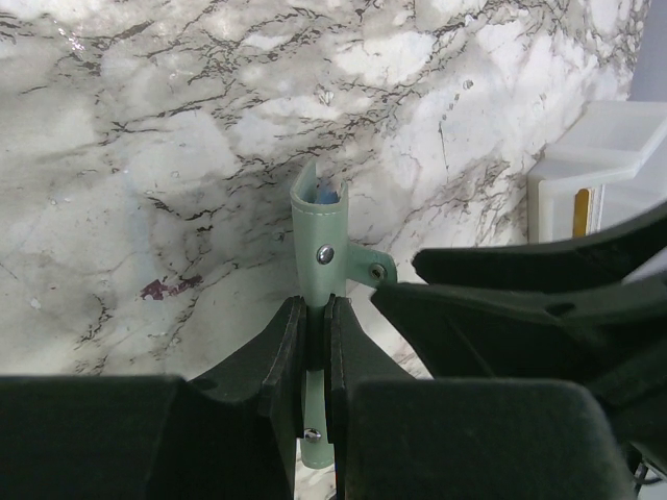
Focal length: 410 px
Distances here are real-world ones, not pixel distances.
(1) What is the Euclidean distance between pixel (375, 140) and pixel (159, 192)?
Solution: 4.7 inches
(2) Can you estimate how far pixel (403, 447) is from pixel (470, 268)?
Solution: 7.4 inches
(3) Tell me the distance from the camera to pixel (470, 268).
Solution: 8.2 inches
